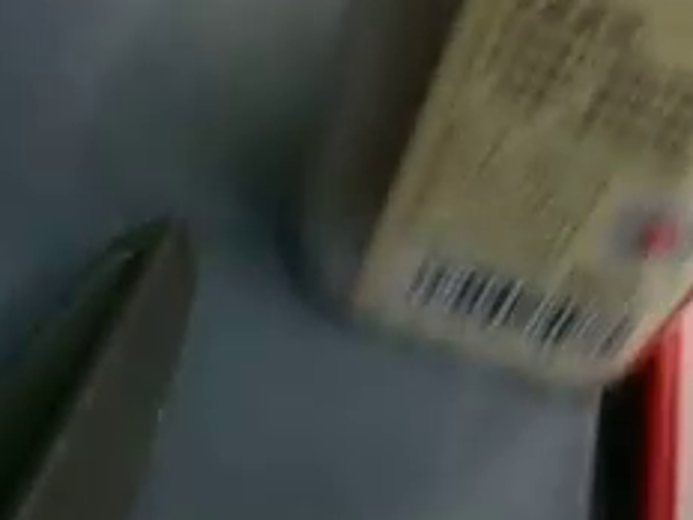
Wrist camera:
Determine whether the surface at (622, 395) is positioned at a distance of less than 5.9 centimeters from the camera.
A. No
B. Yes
A
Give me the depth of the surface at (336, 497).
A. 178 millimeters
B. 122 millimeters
B
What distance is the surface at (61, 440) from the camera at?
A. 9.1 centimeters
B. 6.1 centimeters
A
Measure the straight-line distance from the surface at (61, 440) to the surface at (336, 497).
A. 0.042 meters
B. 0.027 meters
A
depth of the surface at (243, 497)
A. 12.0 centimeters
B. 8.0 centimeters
A
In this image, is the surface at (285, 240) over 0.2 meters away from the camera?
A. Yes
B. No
B
